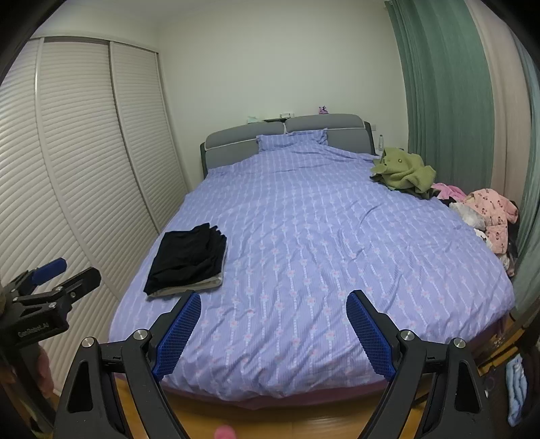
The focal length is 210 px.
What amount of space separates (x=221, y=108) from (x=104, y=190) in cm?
158.3

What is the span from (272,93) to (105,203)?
6.603 ft

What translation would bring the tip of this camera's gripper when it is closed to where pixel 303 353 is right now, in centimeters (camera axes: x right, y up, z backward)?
(7.8, -28.6, -35.3)

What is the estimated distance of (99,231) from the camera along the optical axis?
1092 mm

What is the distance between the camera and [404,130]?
2.027 m

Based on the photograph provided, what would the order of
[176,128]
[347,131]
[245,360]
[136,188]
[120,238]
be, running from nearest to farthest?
[245,360] < [120,238] < [136,188] < [347,131] < [176,128]

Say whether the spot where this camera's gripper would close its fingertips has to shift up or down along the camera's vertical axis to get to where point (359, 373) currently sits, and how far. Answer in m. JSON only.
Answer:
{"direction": "down", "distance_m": 0.348}

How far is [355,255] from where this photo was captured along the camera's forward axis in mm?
727

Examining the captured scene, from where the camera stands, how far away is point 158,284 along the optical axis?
65.9cm

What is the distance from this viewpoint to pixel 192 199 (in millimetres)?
1469

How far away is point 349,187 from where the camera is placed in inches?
46.28

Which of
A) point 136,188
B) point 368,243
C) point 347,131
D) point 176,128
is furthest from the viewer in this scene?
point 176,128

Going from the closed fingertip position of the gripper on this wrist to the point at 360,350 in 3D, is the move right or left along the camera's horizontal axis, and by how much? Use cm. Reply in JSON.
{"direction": "right", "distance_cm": 22.8}

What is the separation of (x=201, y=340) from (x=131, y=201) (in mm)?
1515

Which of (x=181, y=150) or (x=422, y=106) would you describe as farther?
(x=181, y=150)

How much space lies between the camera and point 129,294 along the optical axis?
2.353ft

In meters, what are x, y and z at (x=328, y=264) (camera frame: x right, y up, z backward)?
(0.194, -0.114, -0.710)

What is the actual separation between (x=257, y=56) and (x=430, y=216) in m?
2.329

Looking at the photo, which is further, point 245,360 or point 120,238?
point 120,238

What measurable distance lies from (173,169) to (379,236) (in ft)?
7.652

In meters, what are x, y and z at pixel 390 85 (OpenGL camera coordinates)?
(1.391, 1.751, -1.718)

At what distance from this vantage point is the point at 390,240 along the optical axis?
2.487ft

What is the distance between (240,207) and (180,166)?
1.738 metres

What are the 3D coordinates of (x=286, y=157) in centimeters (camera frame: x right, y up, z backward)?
(10.7, 64.5, -170.4)

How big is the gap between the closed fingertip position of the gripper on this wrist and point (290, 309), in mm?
507

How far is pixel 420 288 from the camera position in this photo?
0.543 meters

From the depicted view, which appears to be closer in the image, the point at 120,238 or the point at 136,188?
the point at 120,238
